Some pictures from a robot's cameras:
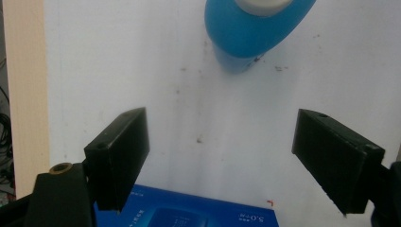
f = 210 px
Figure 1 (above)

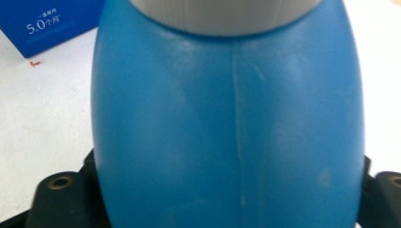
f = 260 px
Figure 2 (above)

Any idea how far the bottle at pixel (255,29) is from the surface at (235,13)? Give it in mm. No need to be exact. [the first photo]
12 millimeters
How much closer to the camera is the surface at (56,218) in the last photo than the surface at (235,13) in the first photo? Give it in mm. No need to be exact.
38 millimeters
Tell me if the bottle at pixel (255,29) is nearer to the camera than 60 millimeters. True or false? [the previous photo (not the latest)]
false
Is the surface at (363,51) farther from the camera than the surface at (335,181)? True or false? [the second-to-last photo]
true
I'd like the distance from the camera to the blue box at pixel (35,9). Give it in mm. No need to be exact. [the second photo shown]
234 millimeters
